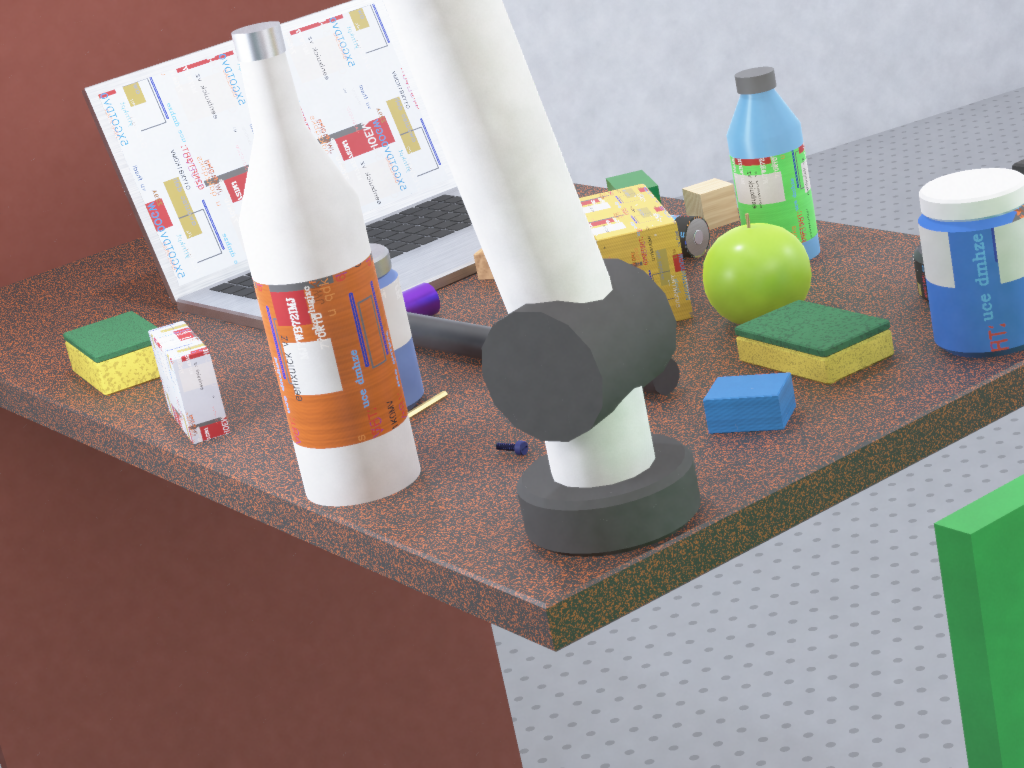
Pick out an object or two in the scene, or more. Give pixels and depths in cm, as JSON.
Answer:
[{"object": "sponge", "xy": [113, 353], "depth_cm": 167.8}, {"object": "jar", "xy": [975, 260], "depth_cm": 137.0}]

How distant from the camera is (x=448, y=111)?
46.60 inches

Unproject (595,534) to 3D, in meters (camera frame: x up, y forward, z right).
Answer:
(-0.085, 1.221, 0.047)

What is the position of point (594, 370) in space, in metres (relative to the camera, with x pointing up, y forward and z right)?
(0.007, 1.183, 0.045)

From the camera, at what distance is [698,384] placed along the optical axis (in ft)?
4.775

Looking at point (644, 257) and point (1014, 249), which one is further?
point (644, 257)

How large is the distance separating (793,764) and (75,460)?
937mm

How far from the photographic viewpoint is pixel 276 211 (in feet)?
4.313

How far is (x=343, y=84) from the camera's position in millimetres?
1988

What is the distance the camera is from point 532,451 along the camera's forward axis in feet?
4.595

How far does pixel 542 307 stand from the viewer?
46.99 inches

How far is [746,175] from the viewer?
5.379 feet

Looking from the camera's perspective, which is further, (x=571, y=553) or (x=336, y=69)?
(x=336, y=69)

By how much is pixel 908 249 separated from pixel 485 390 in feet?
1.155

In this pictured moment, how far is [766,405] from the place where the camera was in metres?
1.348

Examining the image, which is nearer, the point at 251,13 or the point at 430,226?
the point at 430,226

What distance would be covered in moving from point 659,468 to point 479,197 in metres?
0.188
